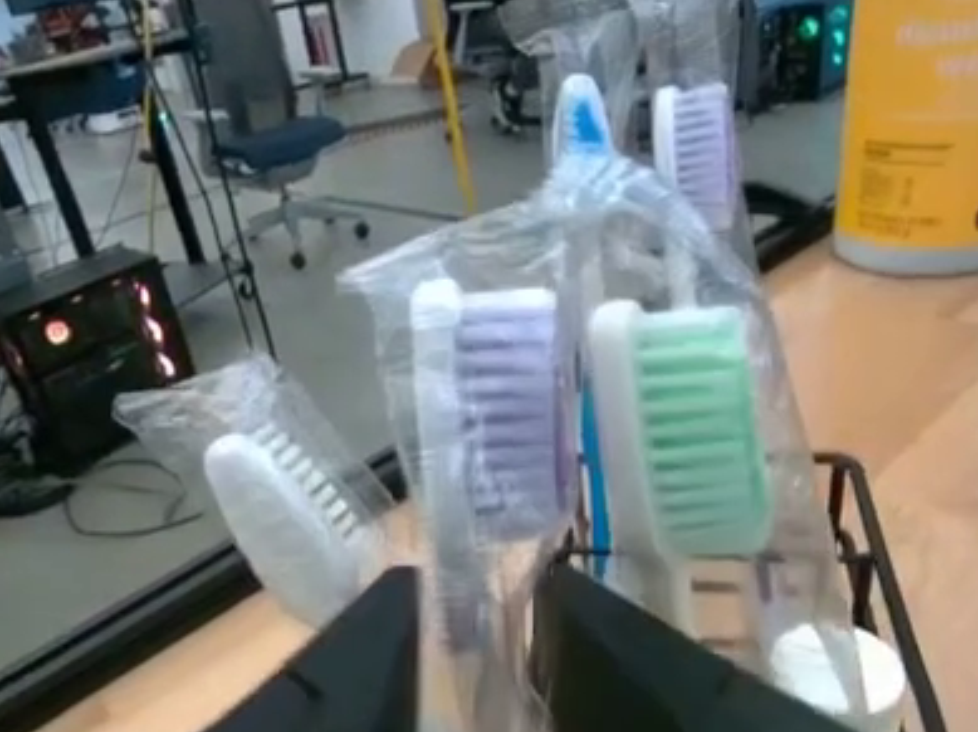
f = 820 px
the purple-bristled wrapped toothbrush @ (506,421) vert. offset from the tool axis, wrist cam: 26mm up
depth reading for the purple-bristled wrapped toothbrush @ (506,421): 94mm
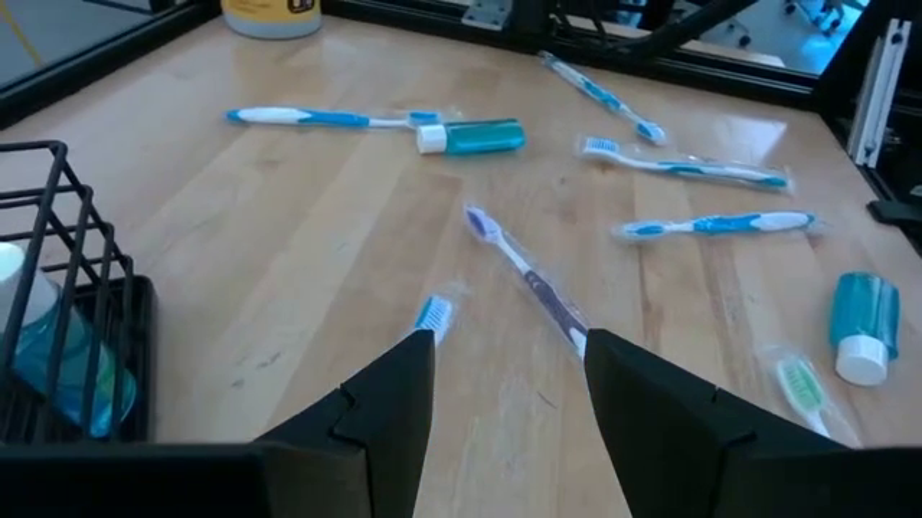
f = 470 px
depth reading for the loose toothbrush @ (526,274): 306mm
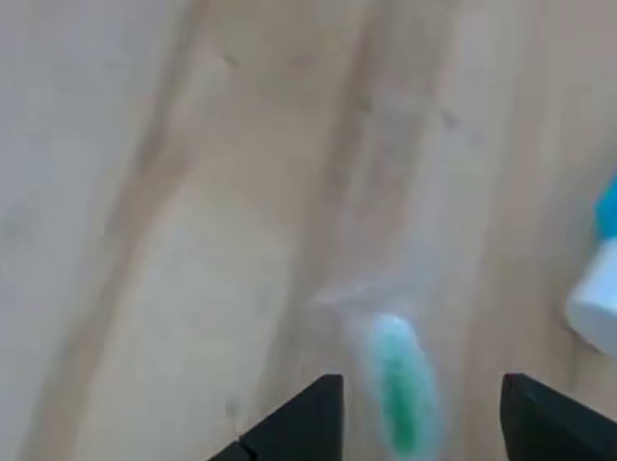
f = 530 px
depth reading for the green-bristled toothbrush @ (405,429): 122mm
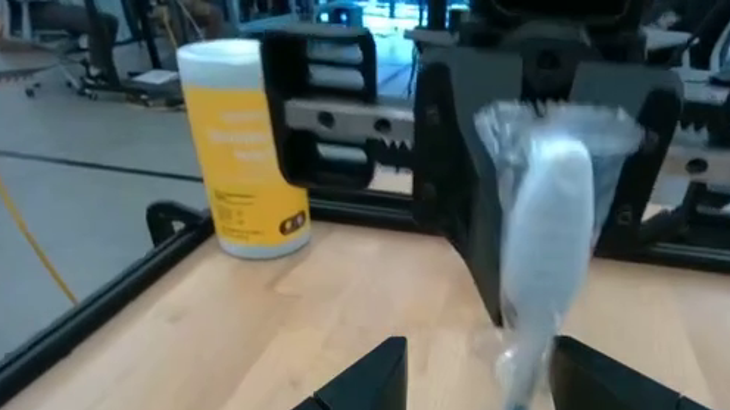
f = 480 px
depth reading for the toothbrush @ (536,252): 90mm
